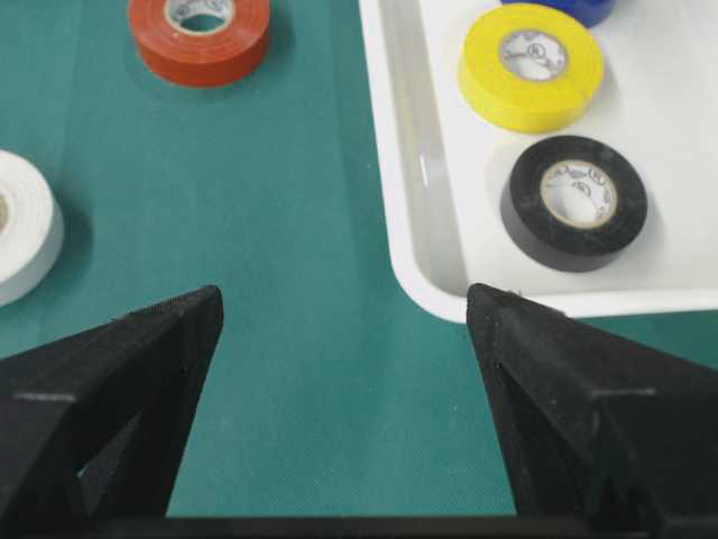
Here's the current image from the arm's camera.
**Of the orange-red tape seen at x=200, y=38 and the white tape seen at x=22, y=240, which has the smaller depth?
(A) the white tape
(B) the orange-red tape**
(A)

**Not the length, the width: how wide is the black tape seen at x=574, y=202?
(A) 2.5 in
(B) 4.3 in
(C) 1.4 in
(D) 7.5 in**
(A)

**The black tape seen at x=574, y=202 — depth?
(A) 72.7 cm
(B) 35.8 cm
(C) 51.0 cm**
(B)

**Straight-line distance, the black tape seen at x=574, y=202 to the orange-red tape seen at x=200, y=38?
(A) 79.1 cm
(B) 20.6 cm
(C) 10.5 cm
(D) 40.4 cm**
(B)

